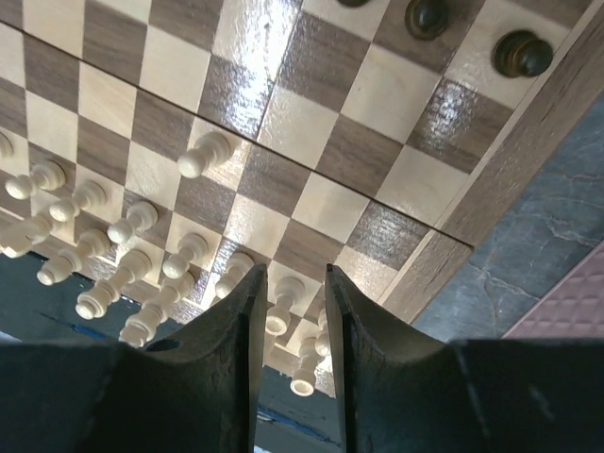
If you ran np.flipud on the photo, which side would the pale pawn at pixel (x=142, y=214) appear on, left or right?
left
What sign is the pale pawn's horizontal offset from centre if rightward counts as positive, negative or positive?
negative
